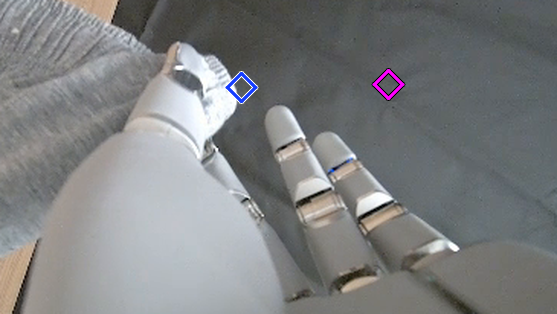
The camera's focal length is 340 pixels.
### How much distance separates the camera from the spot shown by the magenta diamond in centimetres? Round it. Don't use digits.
fifty-seven centimetres

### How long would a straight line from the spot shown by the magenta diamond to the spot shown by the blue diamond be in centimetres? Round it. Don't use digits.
twenty-one centimetres

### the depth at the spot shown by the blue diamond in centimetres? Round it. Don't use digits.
fifty-five centimetres

